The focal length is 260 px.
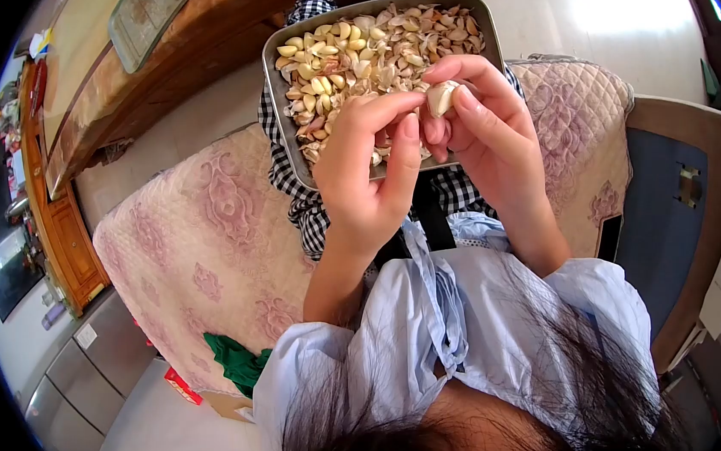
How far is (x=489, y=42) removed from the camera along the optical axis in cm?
21.6

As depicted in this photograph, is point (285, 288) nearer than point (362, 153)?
No

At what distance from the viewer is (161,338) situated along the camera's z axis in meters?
0.725

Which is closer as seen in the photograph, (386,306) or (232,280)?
(386,306)

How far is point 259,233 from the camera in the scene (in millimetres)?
486

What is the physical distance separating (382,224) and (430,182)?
195 millimetres

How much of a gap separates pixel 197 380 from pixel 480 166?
1.257 metres

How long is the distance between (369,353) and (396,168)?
140 millimetres

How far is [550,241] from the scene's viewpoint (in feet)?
0.658

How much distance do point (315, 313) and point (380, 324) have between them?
0.118 metres

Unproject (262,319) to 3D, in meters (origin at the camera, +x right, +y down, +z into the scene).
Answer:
(-0.235, 0.222, 0.571)

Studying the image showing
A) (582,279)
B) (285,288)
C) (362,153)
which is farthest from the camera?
(285,288)

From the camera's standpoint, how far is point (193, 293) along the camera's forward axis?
0.583 metres

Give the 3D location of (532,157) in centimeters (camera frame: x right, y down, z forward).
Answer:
(9.9, -4.0, 12.6)

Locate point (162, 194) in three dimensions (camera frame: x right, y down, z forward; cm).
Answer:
(-44.3, -6.7, 46.0)

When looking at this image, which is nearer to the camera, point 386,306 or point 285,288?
point 386,306

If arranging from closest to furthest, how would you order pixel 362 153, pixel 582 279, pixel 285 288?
pixel 362 153
pixel 582 279
pixel 285 288

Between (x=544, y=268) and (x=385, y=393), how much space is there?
0.723 feet

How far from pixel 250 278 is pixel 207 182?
0.734 feet

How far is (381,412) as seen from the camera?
151mm

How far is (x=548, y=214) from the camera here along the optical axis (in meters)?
0.170

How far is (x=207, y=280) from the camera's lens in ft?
1.814

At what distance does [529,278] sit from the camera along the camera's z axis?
0.619 feet
